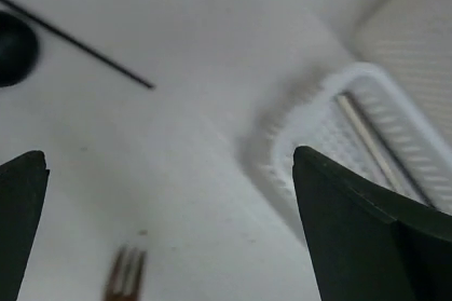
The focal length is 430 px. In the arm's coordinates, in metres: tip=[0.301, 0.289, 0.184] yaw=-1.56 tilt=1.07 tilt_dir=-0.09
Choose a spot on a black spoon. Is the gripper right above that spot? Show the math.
Black spoon: at (1, 45)
Going straight down, the gripper lands at: (137, 171)
Error right in the image ≈ -0.089 m
Error up in the image ≈ 0.079 m
Image right, in the arm's axes = (cos(yaw), sin(yaw)) = (cos(-1.56), sin(-1.56)) = (0.011, -1.000)
Image up, in the arm's axes = (-sin(yaw), cos(yaw)) = (1.000, 0.011)
Move = error right × image right + error up × image up = -0.089 × (0.011, -1.000) + 0.079 × (1.000, 0.011) = (0.078, 0.090) m
New position = tip + move = (0.301, 0.289) + (0.078, 0.090) = (0.379, 0.379) m
Length of the move = √(0.078² + 0.090²) = 0.119 m
Lined up (within 0.02 m)? 0.119 ≥ 0.02, so no
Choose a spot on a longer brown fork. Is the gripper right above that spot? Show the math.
Longer brown fork: at (123, 288)
Going straight down, the gripper lands at: (137, 171)
Error right in the image ≈ -0.009 m
Error up in the image ≈ -0.078 m
Image right, in the arm's axes = (cos(yaw), sin(yaw)) = (cos(-1.56), sin(-1.56)) = (0.011, -1.000)
Image up, in the arm's axes = (-sin(yaw), cos(yaw)) = (1.000, 0.011)
Move = error right × image right + error up × image up = -0.009 × (0.011, -1.000) + (-0.078) × (1.000, 0.011) = (-0.078, 0.008) m
New position = tip + move = (0.301, 0.289) + (-0.078, 0.008) = (0.223, 0.297) m
Length of the move = √((-0.078)² + 0.008²) = 0.078 m
Lined up (within 0.02 m)? 0.078 ≥ 0.02, so no
